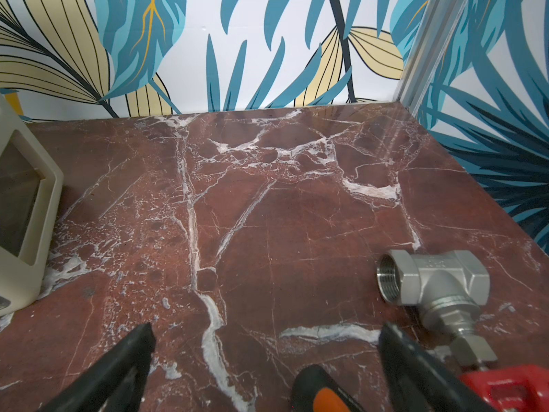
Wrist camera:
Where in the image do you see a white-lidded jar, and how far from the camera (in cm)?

No white-lidded jar in view, so I can't say.

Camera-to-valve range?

The depth is 16.8 cm.

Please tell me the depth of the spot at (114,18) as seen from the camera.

It's about 31.2 cm away.

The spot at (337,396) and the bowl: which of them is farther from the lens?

I can't answer that: there isn't a bowl in the photo.

